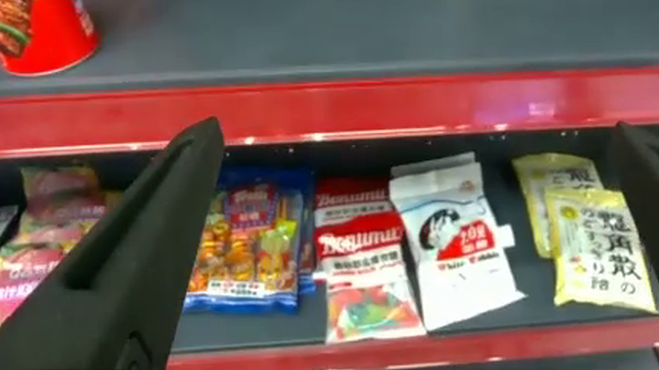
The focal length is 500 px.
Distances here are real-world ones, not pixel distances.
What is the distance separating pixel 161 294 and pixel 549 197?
713 millimetres

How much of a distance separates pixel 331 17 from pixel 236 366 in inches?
17.76

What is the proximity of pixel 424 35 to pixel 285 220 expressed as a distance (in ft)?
1.379

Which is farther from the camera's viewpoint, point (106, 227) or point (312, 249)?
point (312, 249)

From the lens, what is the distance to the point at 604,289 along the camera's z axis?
24.60 inches

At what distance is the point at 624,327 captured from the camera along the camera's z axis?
0.624 meters

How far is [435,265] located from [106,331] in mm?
607

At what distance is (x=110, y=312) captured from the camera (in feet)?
0.255

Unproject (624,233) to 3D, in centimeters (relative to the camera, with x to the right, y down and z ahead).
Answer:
(41.4, 6.9, 67.1)

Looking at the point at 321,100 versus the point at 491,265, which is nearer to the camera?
the point at 321,100

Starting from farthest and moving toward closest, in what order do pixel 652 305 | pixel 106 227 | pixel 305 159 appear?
pixel 305 159
pixel 652 305
pixel 106 227

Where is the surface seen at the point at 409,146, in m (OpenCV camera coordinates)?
(0.124, -0.061, 0.776)

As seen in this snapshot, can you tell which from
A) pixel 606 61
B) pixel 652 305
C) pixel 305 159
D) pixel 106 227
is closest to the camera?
pixel 106 227

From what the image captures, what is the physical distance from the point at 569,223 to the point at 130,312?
2.309 feet

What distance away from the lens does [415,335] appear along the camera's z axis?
631 millimetres

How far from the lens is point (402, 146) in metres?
0.775

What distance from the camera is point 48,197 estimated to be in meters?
0.789

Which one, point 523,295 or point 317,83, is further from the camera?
point 523,295

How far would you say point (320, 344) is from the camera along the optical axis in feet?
2.073

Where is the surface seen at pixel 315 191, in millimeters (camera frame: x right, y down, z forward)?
(-21, 10, 786)

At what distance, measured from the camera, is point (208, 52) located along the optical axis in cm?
35.7

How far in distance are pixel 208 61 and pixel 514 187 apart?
0.561 m

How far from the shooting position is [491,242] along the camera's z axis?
2.164 feet
